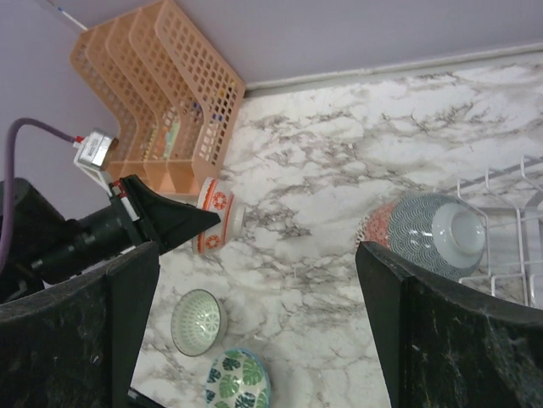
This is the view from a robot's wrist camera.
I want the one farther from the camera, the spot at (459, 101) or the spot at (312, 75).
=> The spot at (312, 75).
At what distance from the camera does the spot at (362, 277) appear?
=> 0.141 m.
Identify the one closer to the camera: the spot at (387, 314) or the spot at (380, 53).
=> The spot at (387, 314).
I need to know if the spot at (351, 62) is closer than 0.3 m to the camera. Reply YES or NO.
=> NO.
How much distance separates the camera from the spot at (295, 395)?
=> 0.530 m.
